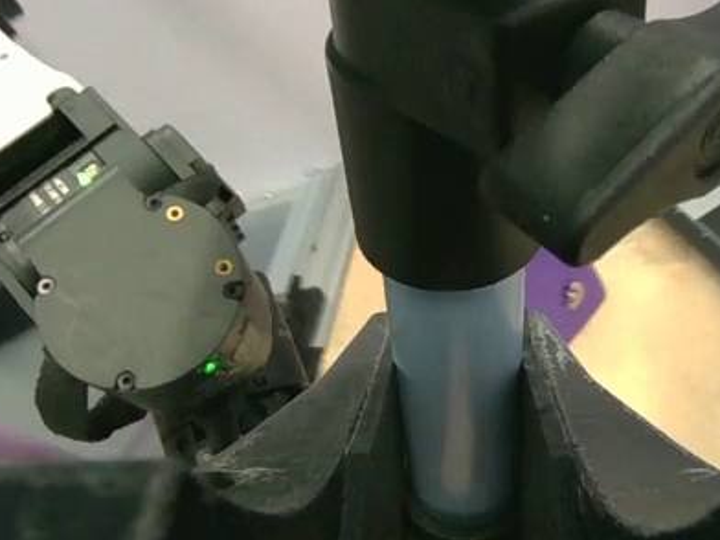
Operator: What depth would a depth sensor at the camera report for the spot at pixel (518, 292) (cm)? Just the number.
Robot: 10.5
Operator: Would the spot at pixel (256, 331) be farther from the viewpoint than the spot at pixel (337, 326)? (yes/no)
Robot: no
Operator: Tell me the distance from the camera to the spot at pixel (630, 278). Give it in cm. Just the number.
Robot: 58.8
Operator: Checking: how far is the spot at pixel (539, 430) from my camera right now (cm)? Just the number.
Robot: 9.8
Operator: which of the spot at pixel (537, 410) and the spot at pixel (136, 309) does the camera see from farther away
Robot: spot at pixel (136, 309)
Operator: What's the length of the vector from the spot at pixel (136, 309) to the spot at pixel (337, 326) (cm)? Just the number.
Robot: 50.2
